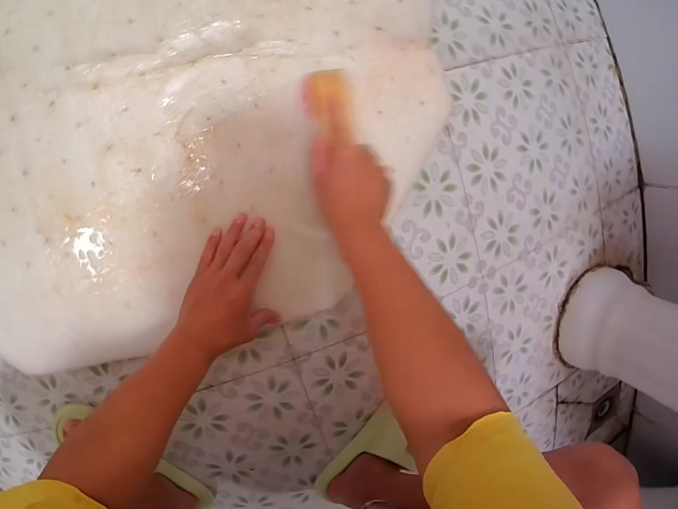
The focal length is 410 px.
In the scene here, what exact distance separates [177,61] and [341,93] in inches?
7.42

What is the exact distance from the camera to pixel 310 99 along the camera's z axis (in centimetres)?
43.9

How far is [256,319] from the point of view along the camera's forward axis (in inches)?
17.77

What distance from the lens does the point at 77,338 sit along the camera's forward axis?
0.427 meters

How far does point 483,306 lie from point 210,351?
0.415 meters

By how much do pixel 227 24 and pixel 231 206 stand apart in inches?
8.20

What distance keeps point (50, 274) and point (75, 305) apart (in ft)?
0.159

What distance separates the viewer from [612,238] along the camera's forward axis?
692 millimetres

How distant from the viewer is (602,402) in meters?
0.828

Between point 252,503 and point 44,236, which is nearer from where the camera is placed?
point 44,236

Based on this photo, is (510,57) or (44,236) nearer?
(44,236)

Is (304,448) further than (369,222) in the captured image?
Yes

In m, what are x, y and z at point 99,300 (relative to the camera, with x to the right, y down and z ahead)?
(-0.275, 0.060, 0.422)

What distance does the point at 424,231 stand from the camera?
559 mm

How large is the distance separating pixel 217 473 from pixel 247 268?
14.11 inches

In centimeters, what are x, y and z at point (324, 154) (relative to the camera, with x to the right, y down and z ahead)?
(-1.4, -10.6, 43.1)

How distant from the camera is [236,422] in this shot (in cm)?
54.4

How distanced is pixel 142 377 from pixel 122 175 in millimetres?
224

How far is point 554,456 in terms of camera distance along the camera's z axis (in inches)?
11.85

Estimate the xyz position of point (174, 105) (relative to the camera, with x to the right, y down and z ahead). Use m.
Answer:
(-0.178, -0.164, 0.408)

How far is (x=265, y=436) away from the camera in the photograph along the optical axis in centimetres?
56.2
